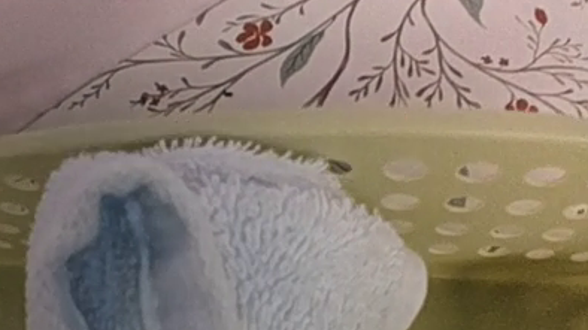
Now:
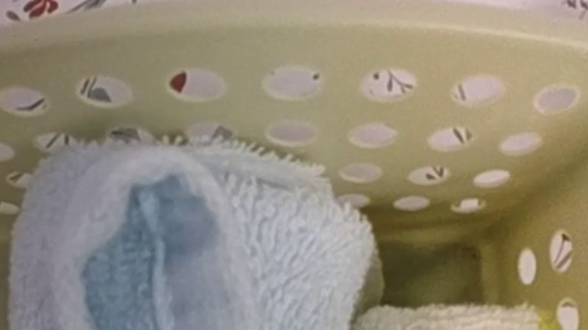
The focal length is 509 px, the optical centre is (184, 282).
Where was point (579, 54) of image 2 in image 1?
out of view
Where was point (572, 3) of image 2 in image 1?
out of view
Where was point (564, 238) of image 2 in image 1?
out of view
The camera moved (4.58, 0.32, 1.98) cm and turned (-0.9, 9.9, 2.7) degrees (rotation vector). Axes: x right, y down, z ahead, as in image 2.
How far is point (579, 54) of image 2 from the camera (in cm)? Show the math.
Match in image 1: out of view, so can't triangulate
Estimated depth ≈ 5.3 cm
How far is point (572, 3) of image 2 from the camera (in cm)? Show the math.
Match in image 1: out of view, so can't triangulate
Estimated depth ≈ 13.4 cm
